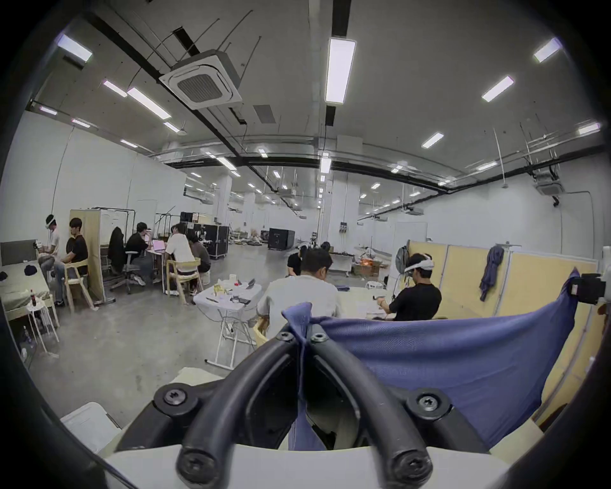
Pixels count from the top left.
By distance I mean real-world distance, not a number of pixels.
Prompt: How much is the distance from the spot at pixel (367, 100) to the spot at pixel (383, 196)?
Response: Estimated: 4.144 metres.

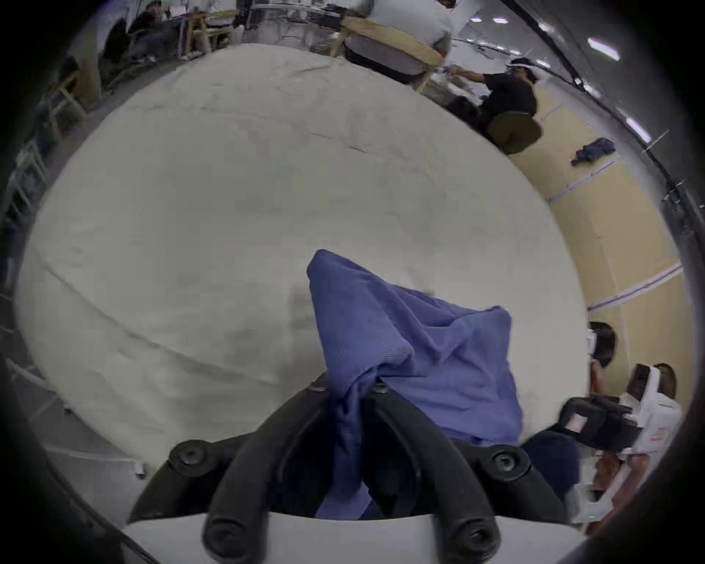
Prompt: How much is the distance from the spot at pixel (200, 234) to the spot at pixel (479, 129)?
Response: Estimated: 1.769 metres.

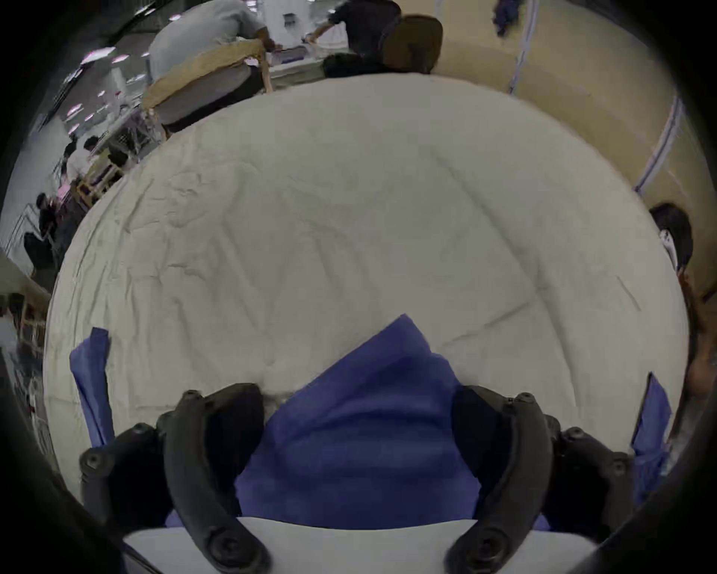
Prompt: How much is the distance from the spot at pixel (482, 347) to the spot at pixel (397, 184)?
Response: Estimated: 0.120 metres.

